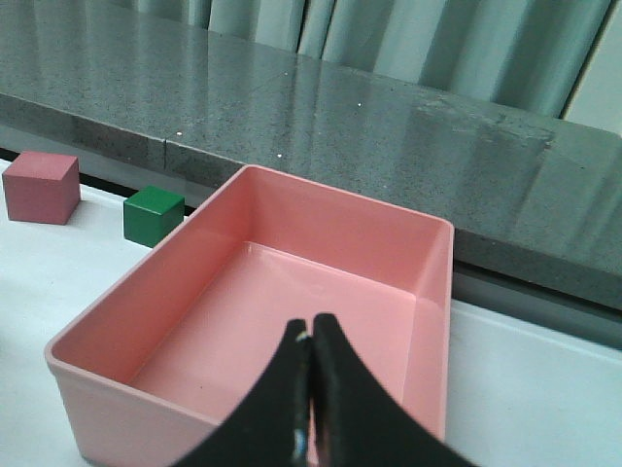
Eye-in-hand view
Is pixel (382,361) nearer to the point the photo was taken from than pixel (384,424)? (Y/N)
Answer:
N.
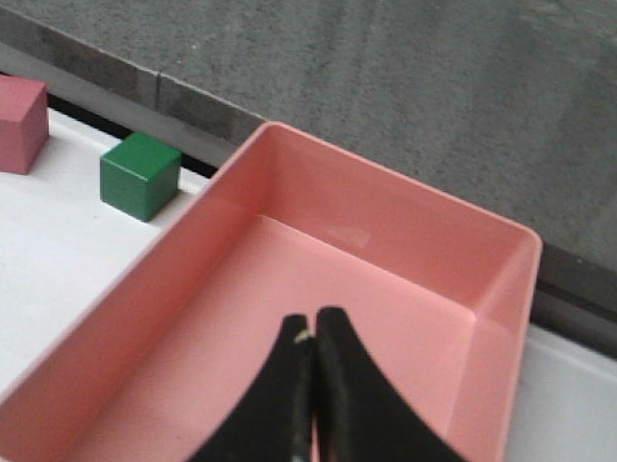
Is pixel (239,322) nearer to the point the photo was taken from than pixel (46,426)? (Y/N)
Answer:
N.
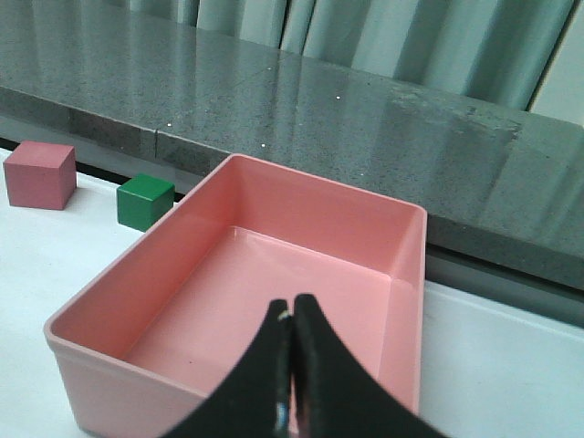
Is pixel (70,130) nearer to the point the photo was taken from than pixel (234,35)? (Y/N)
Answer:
Y.
